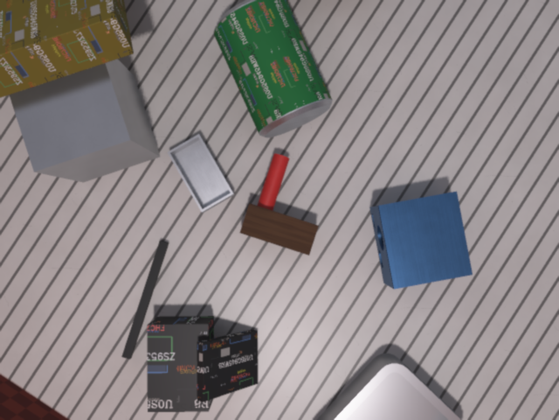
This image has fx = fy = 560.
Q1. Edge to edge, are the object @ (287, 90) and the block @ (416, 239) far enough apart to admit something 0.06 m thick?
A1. yes

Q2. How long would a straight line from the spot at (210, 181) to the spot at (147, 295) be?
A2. approximately 0.13 m

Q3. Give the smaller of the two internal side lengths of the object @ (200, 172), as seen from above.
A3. approximately 0.03 m

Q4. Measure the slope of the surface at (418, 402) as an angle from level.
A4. approximately 0 deg

